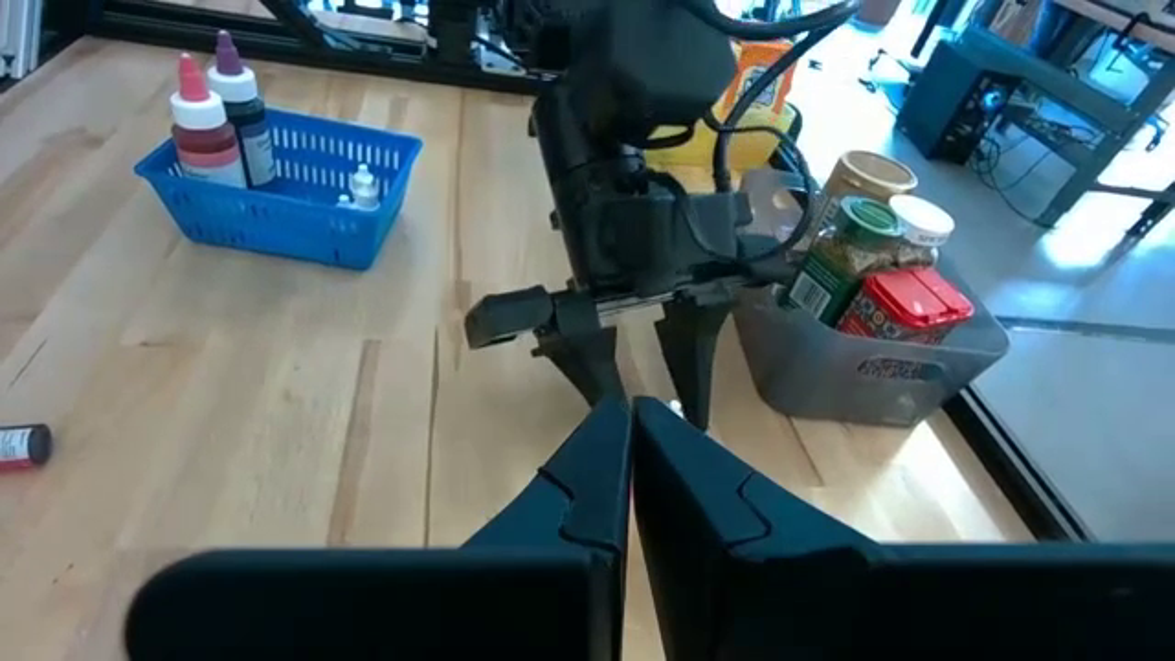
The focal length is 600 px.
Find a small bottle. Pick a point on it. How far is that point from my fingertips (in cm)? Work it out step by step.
Where the fingertips would meet: at (642, 428), depth ≈ 10.9 cm
Small bottle: at (202, 129), depth ≈ 35.8 cm
Ahead = object depth − fingertip depth = 35.8 − 10.9 = 24.9 cm
Right of the fingertips ≈ -24.1 cm
Down from the fingertips ≈ -13.8 cm
Distance = √(ahead² + right² + down²) = √(24.9² + (-24.1)² + (-13.8)²) = 37.3 cm
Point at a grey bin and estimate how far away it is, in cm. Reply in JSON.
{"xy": [817, 366], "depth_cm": 36.1}
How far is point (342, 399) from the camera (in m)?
0.339
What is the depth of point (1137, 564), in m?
0.035
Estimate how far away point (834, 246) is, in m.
0.398
